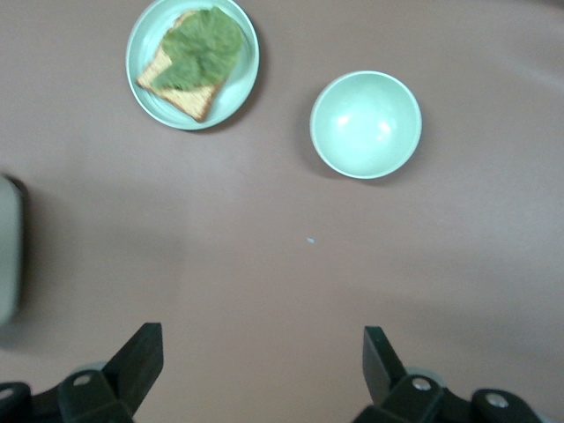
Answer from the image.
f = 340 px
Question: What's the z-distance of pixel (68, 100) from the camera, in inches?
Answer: It's roughly 21.3 inches from the lens.

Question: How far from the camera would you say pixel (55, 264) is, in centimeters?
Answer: 55.6 centimeters from the camera.

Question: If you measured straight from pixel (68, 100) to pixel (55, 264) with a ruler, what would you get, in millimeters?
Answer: Roughly 268 millimeters.

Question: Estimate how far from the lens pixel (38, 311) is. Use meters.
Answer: That's 0.563 meters.

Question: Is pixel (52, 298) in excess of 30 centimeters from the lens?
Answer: yes

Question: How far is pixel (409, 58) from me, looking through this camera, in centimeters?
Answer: Roughly 47.1 centimeters from the viewpoint.

